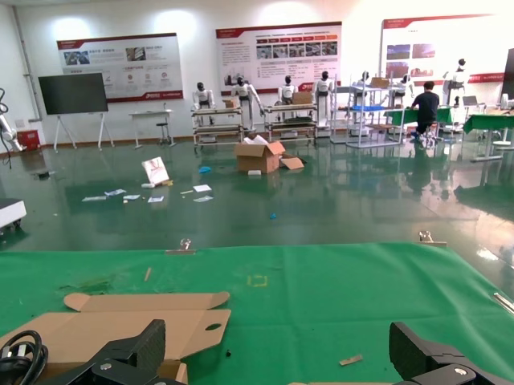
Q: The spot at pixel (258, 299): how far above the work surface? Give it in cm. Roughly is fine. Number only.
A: 0
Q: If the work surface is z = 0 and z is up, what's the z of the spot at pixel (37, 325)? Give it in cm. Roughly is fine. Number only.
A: 2
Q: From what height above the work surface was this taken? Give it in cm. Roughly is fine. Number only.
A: 34
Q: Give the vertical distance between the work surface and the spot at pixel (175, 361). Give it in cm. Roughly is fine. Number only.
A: 4
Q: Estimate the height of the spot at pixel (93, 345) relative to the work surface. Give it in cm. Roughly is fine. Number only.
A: 3
